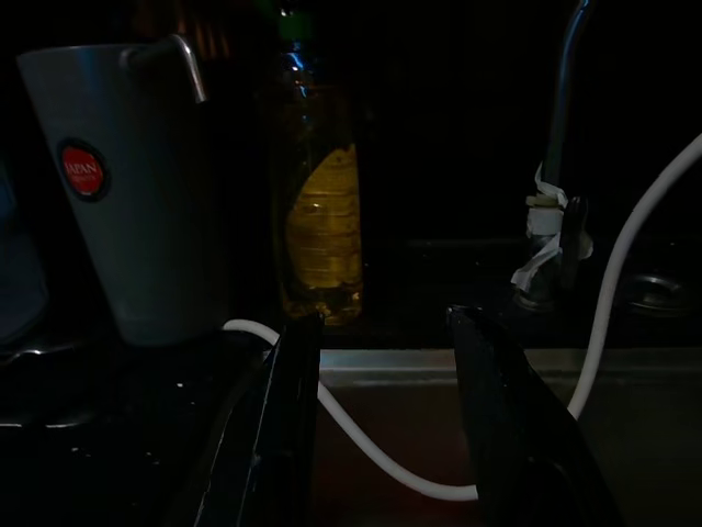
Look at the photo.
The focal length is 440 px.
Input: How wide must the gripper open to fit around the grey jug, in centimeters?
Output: 11.3
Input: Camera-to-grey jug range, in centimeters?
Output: 31.1
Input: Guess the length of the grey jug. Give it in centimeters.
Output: 23.5
